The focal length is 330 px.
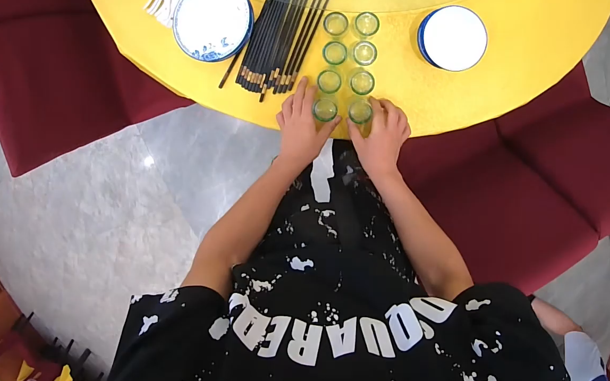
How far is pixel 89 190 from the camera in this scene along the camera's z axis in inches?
68.31

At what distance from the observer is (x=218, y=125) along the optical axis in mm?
1482

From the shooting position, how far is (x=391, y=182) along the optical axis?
1.833ft

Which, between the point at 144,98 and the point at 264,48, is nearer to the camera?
the point at 264,48

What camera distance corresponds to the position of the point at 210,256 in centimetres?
41.7

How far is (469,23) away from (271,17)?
0.366m

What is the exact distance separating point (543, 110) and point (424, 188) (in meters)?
0.464

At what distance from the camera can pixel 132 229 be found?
1.788m

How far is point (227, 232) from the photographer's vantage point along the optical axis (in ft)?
1.476

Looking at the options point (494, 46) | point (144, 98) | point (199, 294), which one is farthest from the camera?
point (144, 98)

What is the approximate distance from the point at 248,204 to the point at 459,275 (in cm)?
32.3

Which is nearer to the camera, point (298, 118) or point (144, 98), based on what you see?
point (298, 118)

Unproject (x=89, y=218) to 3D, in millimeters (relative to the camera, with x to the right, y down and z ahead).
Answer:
(-1413, 229, 1812)

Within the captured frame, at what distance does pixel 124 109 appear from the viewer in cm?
88.4

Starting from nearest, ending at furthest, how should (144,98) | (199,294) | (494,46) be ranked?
(199,294) < (494,46) < (144,98)

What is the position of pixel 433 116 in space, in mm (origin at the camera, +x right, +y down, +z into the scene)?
(256, -145, 609)

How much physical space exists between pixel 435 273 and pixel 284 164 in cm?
30.7

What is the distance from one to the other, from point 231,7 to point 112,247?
75.27 inches

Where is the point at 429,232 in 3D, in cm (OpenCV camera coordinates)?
(19.3, 7.0, 48.8)

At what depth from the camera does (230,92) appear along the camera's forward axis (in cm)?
62.9

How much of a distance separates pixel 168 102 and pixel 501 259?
98.0cm

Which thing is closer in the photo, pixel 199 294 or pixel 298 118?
pixel 199 294

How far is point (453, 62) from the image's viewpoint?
0.477 meters
